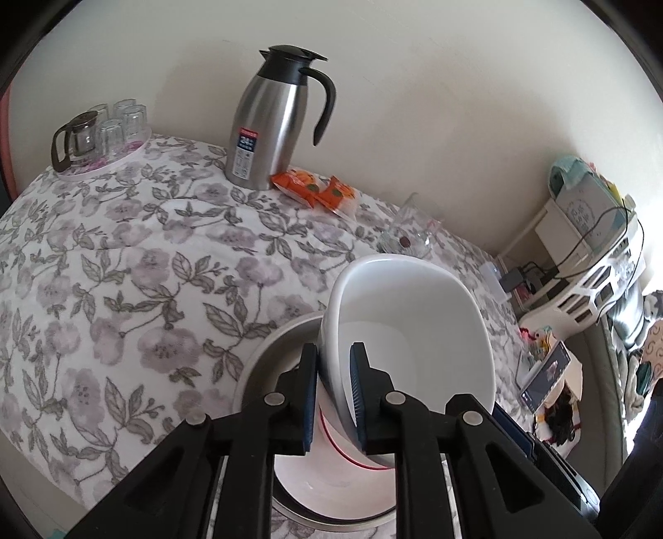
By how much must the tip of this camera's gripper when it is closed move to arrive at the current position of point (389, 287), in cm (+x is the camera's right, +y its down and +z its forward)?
(3.8, -3.3, 3.0)

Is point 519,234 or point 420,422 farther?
point 519,234

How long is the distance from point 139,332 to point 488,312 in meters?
0.65

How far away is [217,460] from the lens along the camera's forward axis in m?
0.06

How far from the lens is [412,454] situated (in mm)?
53

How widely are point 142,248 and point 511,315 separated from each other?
808 mm

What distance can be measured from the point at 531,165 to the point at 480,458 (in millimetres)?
779

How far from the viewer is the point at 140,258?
28.1 cm

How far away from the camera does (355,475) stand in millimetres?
205

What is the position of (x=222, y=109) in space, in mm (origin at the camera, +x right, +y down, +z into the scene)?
(-253, -410, 451)

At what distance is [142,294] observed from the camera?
259mm

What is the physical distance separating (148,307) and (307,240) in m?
0.27

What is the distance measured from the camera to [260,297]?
0.33 m

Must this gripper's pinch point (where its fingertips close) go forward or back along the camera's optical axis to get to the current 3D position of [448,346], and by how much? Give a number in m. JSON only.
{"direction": "forward", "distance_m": 0.025}

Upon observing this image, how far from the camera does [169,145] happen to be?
0.45 meters

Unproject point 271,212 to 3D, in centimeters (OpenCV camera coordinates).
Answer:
(-10.3, -12.7, 42.4)

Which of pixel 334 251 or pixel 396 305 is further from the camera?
pixel 334 251

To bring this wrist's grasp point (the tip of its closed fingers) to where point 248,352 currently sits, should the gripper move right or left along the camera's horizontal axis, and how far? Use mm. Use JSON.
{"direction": "left", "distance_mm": 95}

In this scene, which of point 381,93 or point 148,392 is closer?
point 148,392

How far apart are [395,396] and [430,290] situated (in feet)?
0.32

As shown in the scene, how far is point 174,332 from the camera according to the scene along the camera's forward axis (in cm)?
25.4

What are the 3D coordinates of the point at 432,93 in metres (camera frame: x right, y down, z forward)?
(0.225, -0.422, 0.408)

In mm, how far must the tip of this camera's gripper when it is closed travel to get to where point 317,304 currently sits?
224

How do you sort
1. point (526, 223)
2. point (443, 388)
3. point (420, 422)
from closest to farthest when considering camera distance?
1. point (420, 422)
2. point (443, 388)
3. point (526, 223)

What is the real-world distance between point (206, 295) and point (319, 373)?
9.55 inches

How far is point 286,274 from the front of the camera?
1.192ft

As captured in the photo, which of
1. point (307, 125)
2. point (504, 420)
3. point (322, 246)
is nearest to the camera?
point (504, 420)
